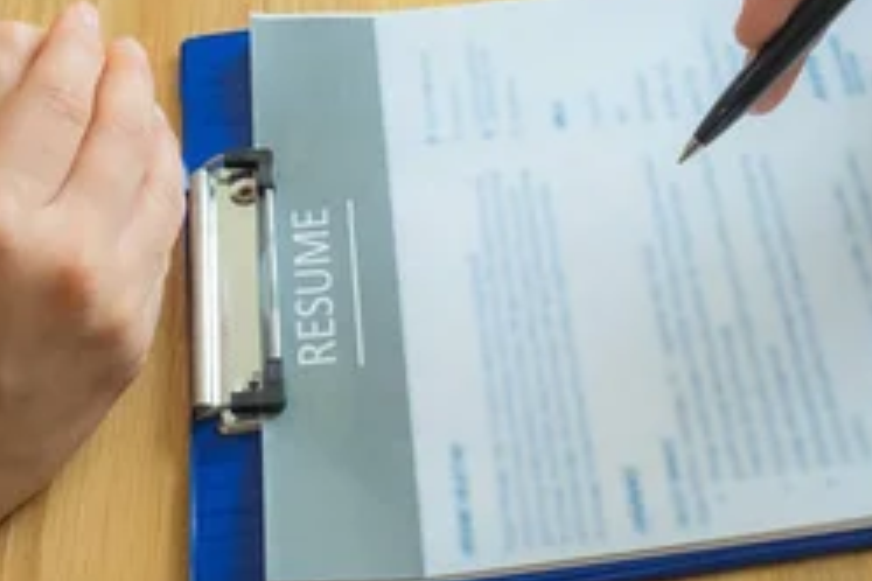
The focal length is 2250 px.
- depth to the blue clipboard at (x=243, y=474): 23.0 in.
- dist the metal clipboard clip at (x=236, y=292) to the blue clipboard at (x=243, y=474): 2.2 in.
